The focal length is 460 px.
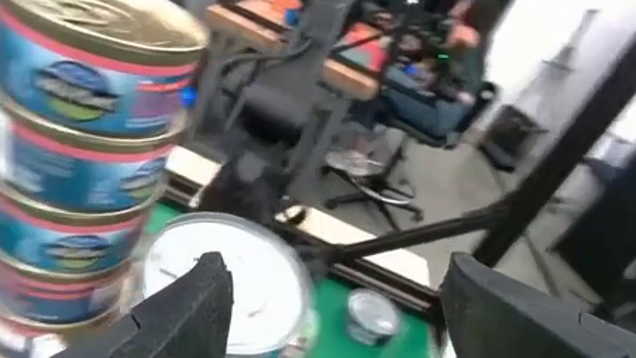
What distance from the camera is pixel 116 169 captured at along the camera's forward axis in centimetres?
19.3

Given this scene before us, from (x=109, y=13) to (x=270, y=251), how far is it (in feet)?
0.45

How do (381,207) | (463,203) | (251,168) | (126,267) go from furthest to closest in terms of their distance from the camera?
1. (463,203)
2. (381,207)
3. (251,168)
4. (126,267)

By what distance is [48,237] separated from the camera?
200 millimetres

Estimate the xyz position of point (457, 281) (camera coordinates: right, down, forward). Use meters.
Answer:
(0.029, 0.021, 0.096)

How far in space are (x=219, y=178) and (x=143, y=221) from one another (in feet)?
0.58

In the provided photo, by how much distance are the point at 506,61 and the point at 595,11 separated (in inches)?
30.52

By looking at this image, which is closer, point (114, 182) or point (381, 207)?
point (114, 182)

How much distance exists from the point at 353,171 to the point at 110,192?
2691mm

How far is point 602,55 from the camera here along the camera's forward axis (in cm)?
415.5

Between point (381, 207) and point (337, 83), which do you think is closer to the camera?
point (337, 83)

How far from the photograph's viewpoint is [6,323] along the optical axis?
23.2 cm

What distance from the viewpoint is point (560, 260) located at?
3349 millimetres

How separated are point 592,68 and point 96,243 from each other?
4.84 metres

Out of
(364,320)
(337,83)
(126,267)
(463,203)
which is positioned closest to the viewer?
(126,267)

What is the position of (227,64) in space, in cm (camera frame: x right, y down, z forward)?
(-41.8, -52.6, 209.9)

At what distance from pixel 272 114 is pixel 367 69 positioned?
5.558 ft

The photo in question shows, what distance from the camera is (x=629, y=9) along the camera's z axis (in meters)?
4.00

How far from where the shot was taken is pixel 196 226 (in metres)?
0.24

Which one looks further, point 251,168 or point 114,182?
point 251,168

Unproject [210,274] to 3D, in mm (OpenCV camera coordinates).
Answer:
(-22, 20, 92)

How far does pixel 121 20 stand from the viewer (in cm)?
19.0

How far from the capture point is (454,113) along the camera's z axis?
7.632 ft
